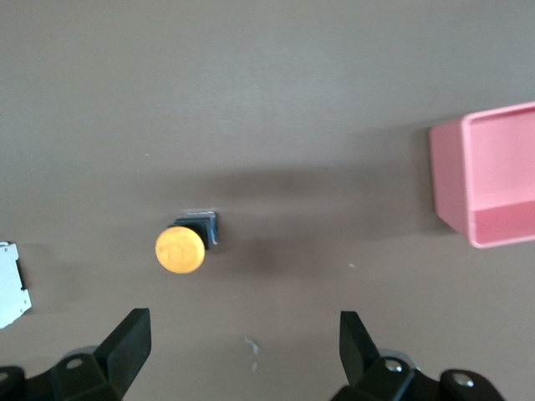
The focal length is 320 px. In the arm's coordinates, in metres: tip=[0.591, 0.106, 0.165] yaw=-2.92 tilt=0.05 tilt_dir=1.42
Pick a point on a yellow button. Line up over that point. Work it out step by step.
Yellow button: pixel (179, 248)
Spot straight below the gripper: (260, 232)
Error right in the image ~ -0.062 m
Error up in the image ~ 0.008 m (measured in the arm's xy plane; from this camera angle, the point appears below the landing spot)
Image right, in the arm's axes = (cos(yaw), sin(yaw)) = (cos(-2.92), sin(-2.92)) = (-0.976, -0.220)
Image up, in the arm's axes = (-sin(yaw), cos(yaw)) = (0.220, -0.976)
Move = error right * image right + error up * image up = -0.062 * (-0.976, -0.220) + 0.008 * (0.220, -0.976) = (0.062, 0.006) m
Goal = tip + move = (0.591, 0.106) + (0.062, 0.006) = (0.653, 0.112) m
Length of the move = sqrt(0.062**2 + 0.006**2) = 0.062 m
Lined up already (within 0.02 m)? 0.062 >= 0.02, so no
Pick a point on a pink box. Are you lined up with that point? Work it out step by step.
Pink box: pixel (481, 150)
Spot straight below the gripper: (260, 232)
Error right in the image ~ 0.222 m
Error up in the image ~ 0.081 m
Image right, in the arm's axes = (cos(yaw), sin(yaw)) = (cos(-2.92), sin(-2.92)) = (-0.976, -0.220)
Image up, in the arm's axes = (-sin(yaw), cos(yaw)) = (0.220, -0.976)
Move = error right * image right + error up * image up = 0.222 * (-0.976, -0.220) + 0.081 * (0.220, -0.976) = (-0.199, -0.128) m
Goal = tip + move = (0.591, 0.106) + (-0.199, -0.128) = (0.392, -0.022) m
Length of the move = sqrt((-0.199)**2 + (-0.128)**2) = 0.237 m
Lined up (within 0.02 m)? 0.237 >= 0.02, so no
